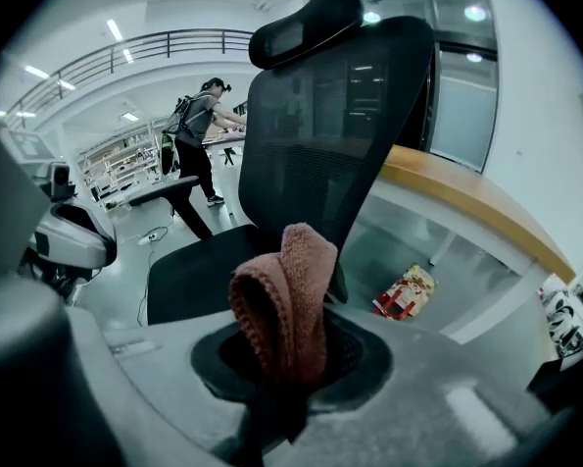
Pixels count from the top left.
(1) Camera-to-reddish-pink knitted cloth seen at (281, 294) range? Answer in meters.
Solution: 0.072 m
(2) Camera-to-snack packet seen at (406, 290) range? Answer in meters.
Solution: 0.635 m
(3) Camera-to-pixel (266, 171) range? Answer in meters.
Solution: 0.374 m
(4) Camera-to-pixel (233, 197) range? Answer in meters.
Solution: 1.934 m
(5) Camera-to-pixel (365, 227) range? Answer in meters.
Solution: 1.294 m
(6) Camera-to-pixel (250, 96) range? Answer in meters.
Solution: 0.377 m
